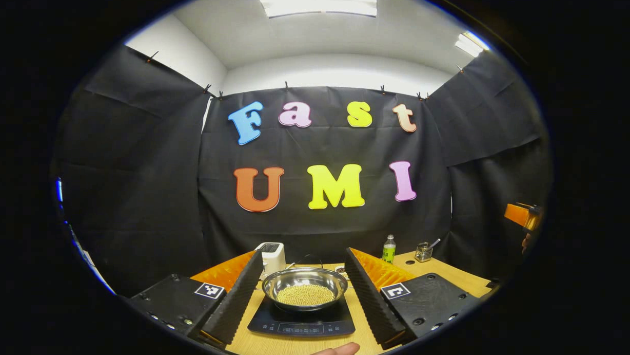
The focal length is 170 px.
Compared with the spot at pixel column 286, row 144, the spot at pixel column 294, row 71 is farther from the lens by 550 mm.
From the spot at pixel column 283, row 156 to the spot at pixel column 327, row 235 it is 612 mm.
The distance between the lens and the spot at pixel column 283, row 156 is 1023 mm.
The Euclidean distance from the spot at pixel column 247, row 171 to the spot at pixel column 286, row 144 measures 327 mm.
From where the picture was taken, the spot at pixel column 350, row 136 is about 1073 mm away.
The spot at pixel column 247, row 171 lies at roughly 977 mm from the camera.
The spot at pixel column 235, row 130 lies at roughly 1033 mm from the camera.
